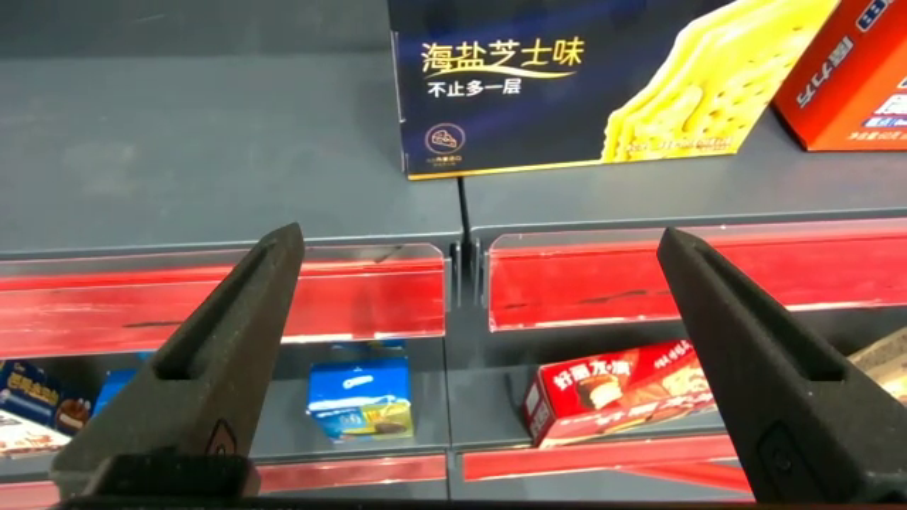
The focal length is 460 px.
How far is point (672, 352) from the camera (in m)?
0.457
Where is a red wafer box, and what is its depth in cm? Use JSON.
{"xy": [597, 395], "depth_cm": 43.9}
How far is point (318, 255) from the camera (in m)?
0.190
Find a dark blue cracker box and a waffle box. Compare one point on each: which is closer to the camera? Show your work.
Dark blue cracker box: at (360, 408), depth ≈ 43.8 cm
Waffle box: at (546, 84), depth ≈ 17.6 cm
Compare the depths: 17.6 < 43.8
Closer to the camera: waffle box
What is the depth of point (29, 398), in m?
0.436
